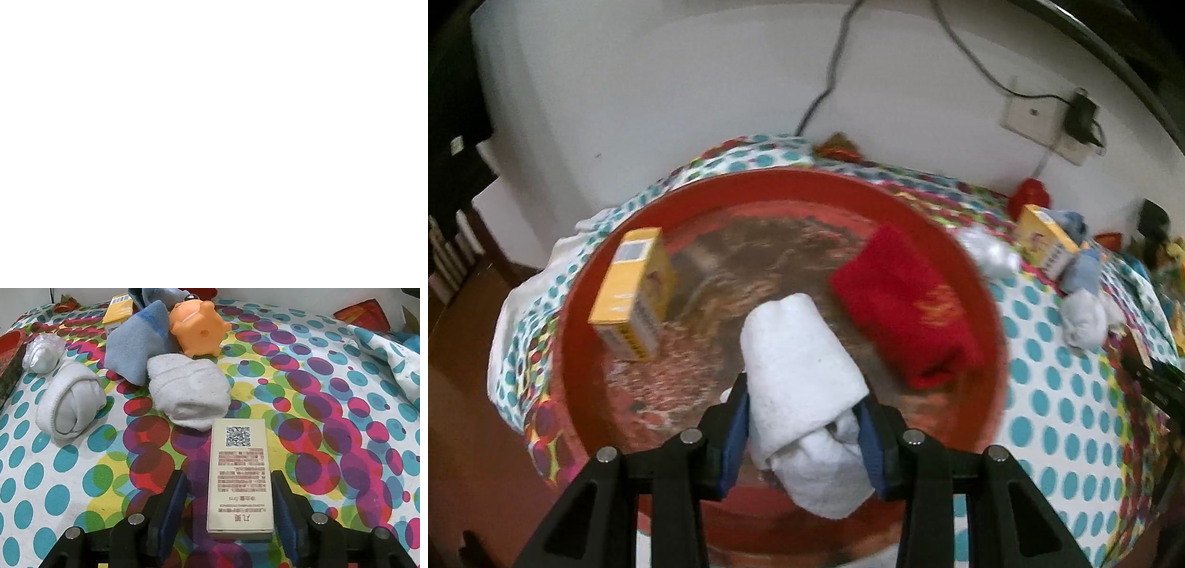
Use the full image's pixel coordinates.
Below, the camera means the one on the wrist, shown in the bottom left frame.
Query: Is the cream carton located at 240,481's width under 17 mm? Yes or no?
Result: No
Query: What's the distance to the blue sock located at 141,339 from the camera position? [millimetres] A rough figure will do. Answer in a sentence.
Result: From where the picture was taken, the blue sock located at 141,339 is about 153 mm away.
Query: Estimate how far from the lens the cream carton located at 240,481 is. [millimetres] A rough figure will do. Answer in a sentence.
Result: The cream carton located at 240,481 appears at a camera distance of 100 mm.
Query: camera to the orange rubber toy located at 199,329 distance pls
[millimetres] A rough figure will do. Answer in a sentence.
Result: The z-distance from the camera to the orange rubber toy located at 199,329 is 173 mm.
